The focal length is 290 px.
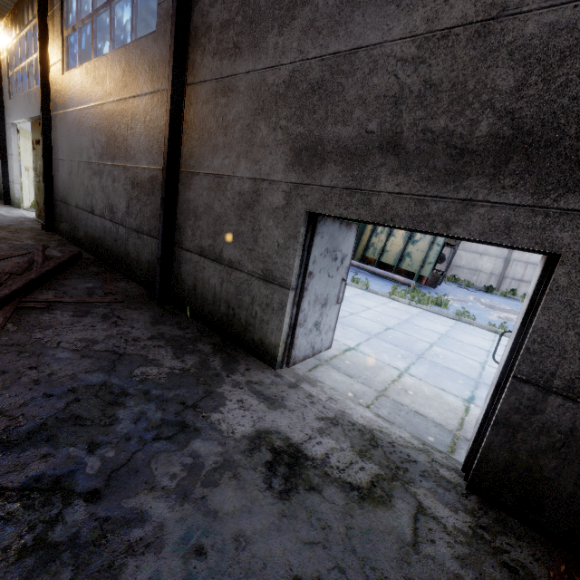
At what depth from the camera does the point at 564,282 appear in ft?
6.99

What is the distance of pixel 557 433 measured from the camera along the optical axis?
2229 millimetres

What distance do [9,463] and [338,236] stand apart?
4.01 meters

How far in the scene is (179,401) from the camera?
10.3 ft

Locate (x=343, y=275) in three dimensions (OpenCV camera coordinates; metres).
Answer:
(0.87, -0.23, 4.67)

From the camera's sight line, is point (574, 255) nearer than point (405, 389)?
Yes

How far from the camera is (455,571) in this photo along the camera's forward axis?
1988 millimetres

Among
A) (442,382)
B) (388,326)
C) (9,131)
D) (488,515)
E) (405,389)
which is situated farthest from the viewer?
(9,131)

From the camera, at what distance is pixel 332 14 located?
3.07 meters

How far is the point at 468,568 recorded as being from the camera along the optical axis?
2020 millimetres

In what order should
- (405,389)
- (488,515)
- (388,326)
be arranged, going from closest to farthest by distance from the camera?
1. (488,515)
2. (405,389)
3. (388,326)

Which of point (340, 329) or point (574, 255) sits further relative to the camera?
point (340, 329)

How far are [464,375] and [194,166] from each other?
19.6 feet

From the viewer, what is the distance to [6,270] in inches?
229

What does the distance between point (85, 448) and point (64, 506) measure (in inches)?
19.6

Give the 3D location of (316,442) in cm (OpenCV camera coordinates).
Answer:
(27, 153, 290)

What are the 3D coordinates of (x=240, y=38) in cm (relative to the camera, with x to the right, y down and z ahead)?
(-67, -340, 393)

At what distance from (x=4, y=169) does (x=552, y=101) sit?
21.0 m

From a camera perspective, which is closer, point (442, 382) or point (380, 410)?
point (380, 410)

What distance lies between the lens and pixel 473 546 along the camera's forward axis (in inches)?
85.5

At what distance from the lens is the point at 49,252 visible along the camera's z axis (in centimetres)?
784

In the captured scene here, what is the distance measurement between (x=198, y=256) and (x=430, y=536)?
4567 mm

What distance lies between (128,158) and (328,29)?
199 inches
